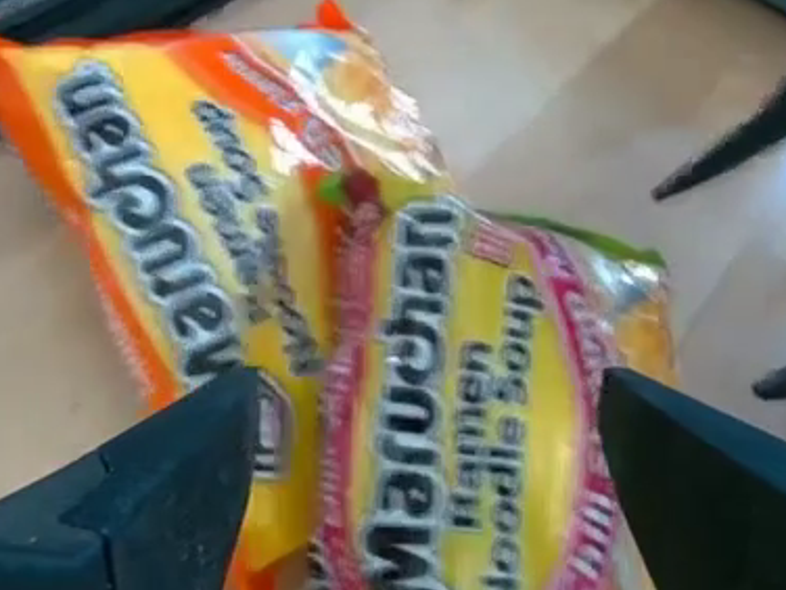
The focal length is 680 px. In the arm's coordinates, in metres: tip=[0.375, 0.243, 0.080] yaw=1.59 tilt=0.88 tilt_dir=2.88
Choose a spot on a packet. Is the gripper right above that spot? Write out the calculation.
Packet: pixel (182, 130)
Where the gripper would land: (373, 432)
Offset right in the image: about -0.044 m
Offset up in the image: about 0.065 m
Image right, in the arm's axes = (cos(yaw), sin(yaw)) = (cos(1.59), sin(1.59)) = (-0.019, 1.000)
Image up, in the arm's axes = (-sin(yaw), cos(yaw)) = (-1.000, -0.019)
Move = offset right * image right + offset up * image up = -0.044 * (-0.019, 1.000) + 0.065 * (-1.000, -0.019) = (-0.064, -0.045) m
New position = tip + move = (0.375, 0.243) + (-0.064, -0.045) = (0.311, 0.198) m
Distance to move = sqrt((-0.064)^2 + (-0.045)^2) = 0.078 m
Lined up (within 0.02 m)? 0.078 >= 0.02, so no
